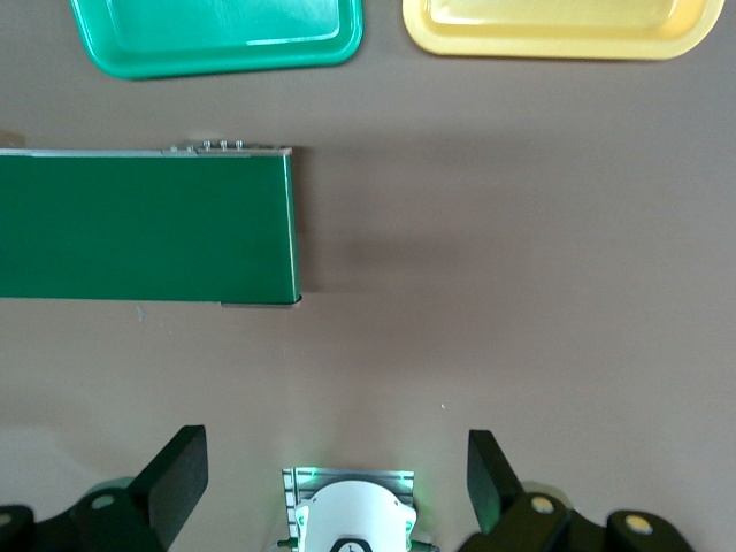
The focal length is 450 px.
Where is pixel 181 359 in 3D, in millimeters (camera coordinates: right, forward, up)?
(-250, 584, -107)

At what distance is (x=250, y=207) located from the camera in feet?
1.360

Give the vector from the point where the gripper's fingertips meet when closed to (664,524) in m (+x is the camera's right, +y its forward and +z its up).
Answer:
(0.074, -0.068, 0.006)

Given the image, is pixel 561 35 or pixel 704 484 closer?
pixel 561 35

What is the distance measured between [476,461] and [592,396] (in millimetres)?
534

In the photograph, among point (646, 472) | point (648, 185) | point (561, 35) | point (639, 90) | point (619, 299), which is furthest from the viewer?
point (646, 472)

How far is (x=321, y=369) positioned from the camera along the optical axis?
0.583 m

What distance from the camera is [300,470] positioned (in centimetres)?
67.2

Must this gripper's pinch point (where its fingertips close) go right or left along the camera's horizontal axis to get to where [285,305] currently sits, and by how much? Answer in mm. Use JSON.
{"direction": "left", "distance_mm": 77}

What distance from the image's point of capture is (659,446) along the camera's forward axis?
62.5 centimetres

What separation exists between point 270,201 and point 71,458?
0.569 meters

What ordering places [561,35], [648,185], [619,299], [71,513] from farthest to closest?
[619,299], [648,185], [561,35], [71,513]

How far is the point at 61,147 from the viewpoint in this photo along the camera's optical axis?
0.464m

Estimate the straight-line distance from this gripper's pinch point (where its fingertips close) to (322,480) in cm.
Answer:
57.7

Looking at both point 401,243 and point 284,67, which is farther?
point 401,243

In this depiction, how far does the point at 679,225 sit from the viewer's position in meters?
0.479

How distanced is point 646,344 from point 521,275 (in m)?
0.193

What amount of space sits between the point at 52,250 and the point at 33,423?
36.4 centimetres

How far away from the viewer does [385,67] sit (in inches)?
16.54

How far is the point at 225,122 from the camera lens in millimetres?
448

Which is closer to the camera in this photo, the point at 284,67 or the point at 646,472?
the point at 284,67

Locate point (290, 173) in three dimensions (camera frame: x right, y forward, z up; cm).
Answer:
(-7.4, 40.8, 9.6)

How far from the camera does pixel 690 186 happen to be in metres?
0.460

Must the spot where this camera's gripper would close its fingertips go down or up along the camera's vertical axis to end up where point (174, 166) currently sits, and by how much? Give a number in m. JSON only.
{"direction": "up", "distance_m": 0.160}

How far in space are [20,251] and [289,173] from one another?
28.5cm

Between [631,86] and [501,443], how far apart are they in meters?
0.474

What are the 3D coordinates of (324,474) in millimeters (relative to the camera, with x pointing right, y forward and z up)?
(-70, 673, -298)
